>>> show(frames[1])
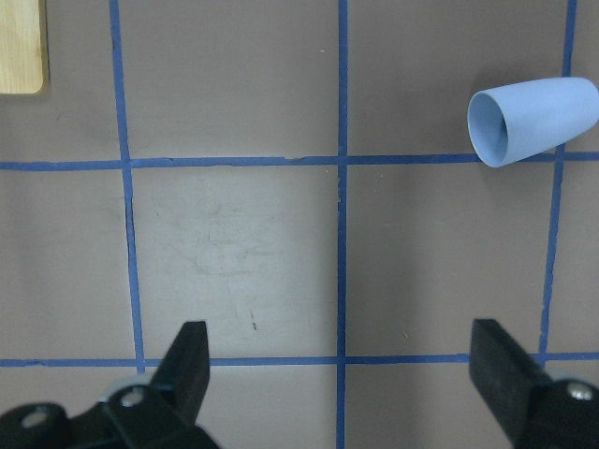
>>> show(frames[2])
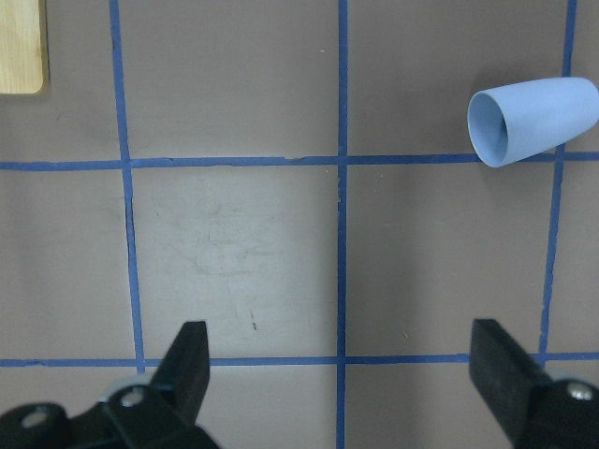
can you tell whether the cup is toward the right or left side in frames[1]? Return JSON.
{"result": "right"}
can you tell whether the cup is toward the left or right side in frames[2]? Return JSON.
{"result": "right"}
